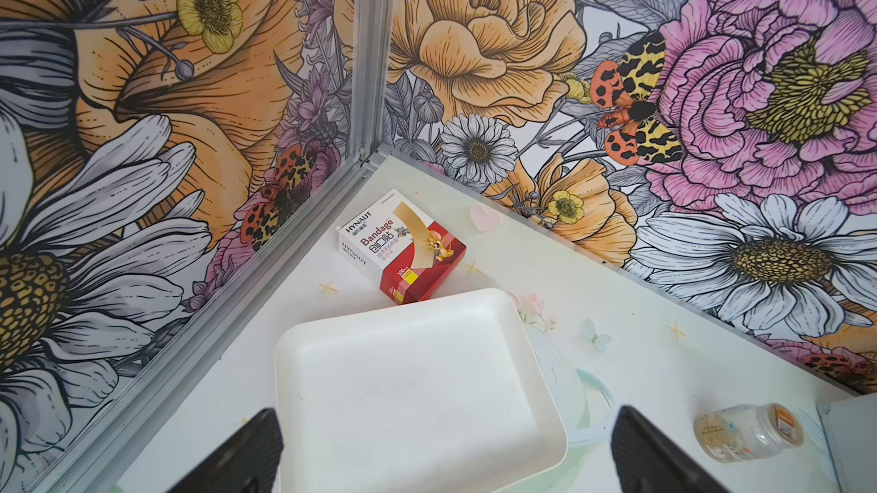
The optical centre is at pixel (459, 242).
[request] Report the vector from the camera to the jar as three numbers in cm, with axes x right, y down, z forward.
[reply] 33.0, 20.3, 37.6
